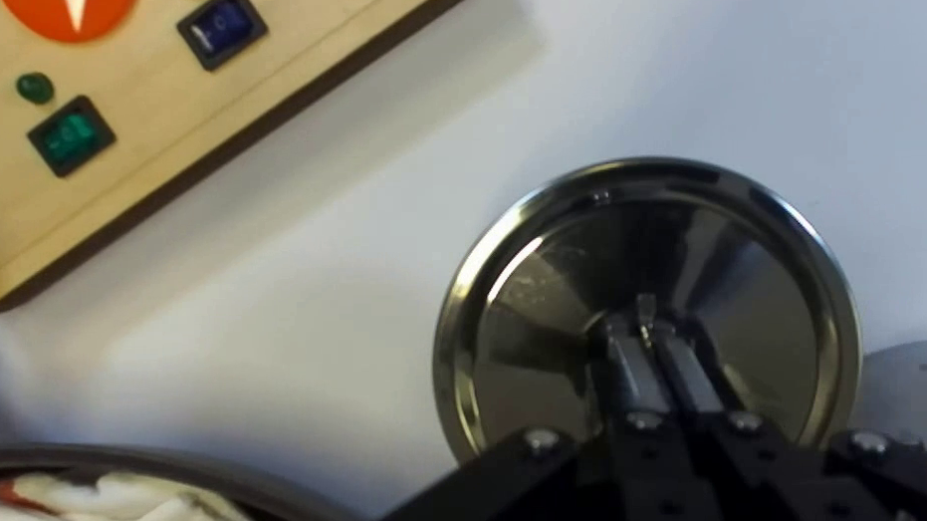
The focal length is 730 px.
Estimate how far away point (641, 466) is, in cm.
11.2
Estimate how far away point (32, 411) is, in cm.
26.1
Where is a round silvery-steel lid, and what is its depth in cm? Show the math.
Pixel: (669, 229)
Edges: (441, 314), (850, 295)
Apparent size = sqrt((850 - 441)**2 + (314 - 295)**2) = 409 px
Physical size ~ 10.5 cm
Depth = focal length * physical size / apparent size = 730 * 10.5 / 409 = 18.7 cm
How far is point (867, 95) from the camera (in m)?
0.23
